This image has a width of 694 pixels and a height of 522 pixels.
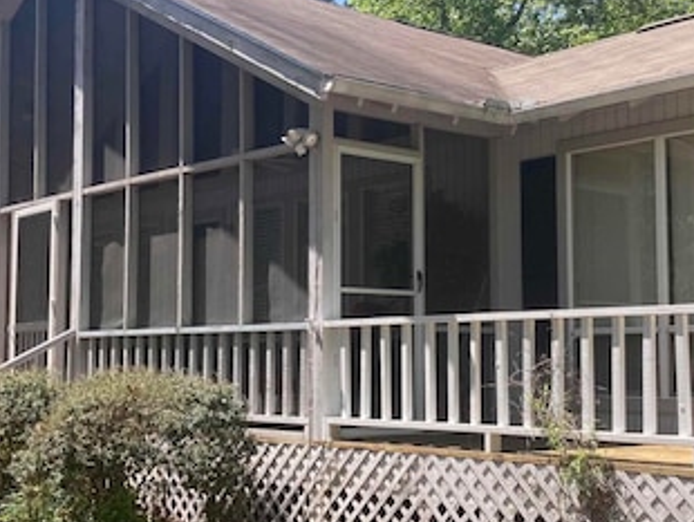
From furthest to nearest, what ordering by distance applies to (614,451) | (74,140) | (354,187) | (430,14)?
(430,14), (74,140), (354,187), (614,451)

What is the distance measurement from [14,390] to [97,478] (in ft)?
5.23

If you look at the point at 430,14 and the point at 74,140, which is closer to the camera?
the point at 74,140

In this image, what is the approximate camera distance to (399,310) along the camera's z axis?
31.6 ft

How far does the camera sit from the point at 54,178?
514 inches

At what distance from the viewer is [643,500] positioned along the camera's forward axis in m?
6.45

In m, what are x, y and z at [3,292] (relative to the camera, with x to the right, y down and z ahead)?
(-4.16, 0.38, 13.73)

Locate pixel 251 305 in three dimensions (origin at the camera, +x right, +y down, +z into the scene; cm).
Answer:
(-85, 40, 1008)

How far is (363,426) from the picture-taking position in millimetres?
8644

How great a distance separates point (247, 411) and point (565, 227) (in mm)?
3221

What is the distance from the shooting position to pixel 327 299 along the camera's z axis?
8872 millimetres

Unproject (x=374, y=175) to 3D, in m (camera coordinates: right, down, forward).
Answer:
(0.24, -0.72, 9.51)

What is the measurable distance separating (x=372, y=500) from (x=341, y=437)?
2.25 ft

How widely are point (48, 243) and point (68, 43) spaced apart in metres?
2.32

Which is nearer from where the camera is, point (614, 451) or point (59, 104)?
point (614, 451)

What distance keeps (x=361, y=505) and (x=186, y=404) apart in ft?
5.07

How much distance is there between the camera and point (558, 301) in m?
9.92

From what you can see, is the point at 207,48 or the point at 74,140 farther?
the point at 74,140

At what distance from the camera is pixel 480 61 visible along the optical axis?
1313 cm

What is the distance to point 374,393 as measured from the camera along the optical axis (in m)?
9.46

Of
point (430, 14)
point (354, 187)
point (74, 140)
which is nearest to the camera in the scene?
point (354, 187)

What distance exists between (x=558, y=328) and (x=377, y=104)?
2.85 m

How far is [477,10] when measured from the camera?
30584 millimetres
